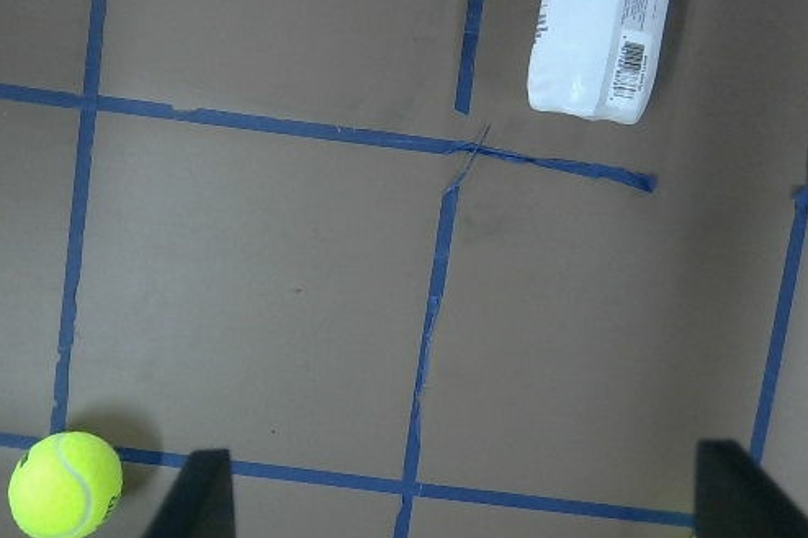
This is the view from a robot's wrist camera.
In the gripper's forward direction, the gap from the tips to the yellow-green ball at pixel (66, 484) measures 11.3 inches.
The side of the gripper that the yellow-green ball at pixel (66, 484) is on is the left.
